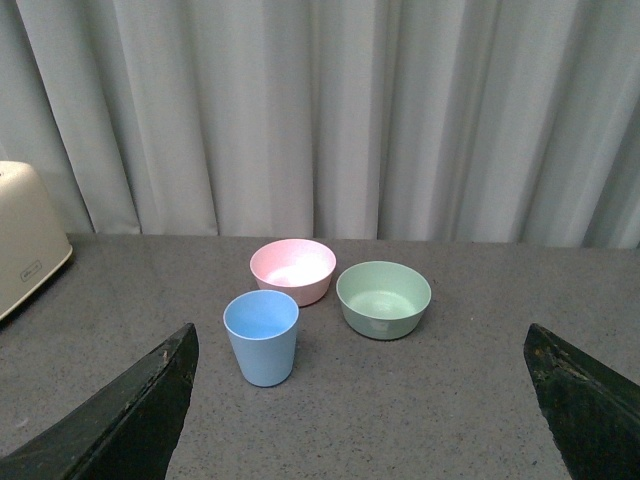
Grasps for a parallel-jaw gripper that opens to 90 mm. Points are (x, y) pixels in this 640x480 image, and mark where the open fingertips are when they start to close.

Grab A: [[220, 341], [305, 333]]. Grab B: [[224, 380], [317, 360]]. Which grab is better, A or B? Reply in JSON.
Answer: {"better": "A", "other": "slips"}

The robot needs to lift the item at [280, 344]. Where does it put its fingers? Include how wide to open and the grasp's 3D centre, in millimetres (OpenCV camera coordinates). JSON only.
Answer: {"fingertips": [[220, 338], [305, 328]], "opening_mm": 90, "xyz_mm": [-60, 94, 422]}

